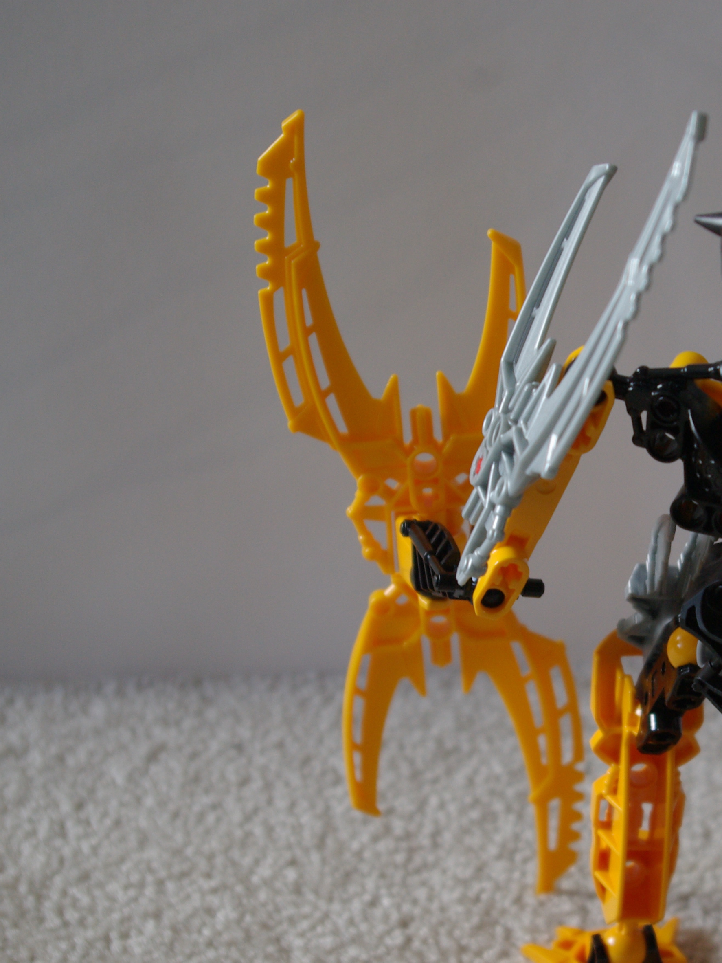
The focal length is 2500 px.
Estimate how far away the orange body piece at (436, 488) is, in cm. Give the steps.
Endpoints: (289, 114), (378, 814)
Physical span ≈ 15.2 cm
Span in pixels = √((378 − 289)² + (814 − 114)²) = 706 px
Depth = focal length × physical span ÷ span in pixels = 2500 × 15.2 ÷ 706 = 53.8 cm
